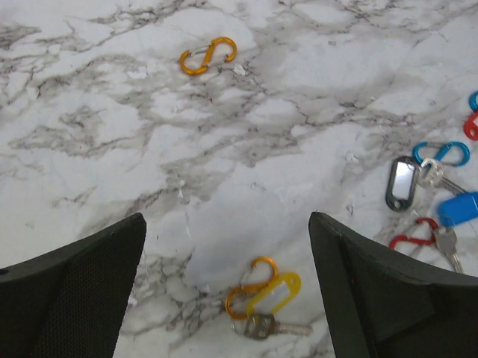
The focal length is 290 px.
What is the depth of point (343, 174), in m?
0.247
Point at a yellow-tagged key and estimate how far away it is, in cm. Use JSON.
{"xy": [282, 289], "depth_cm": 22.6}
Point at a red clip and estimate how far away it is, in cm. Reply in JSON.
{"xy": [402, 238], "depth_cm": 23.8}
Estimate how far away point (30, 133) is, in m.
0.227
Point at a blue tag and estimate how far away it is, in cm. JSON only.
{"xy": [457, 210], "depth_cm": 24.4}
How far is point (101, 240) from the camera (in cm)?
10.2
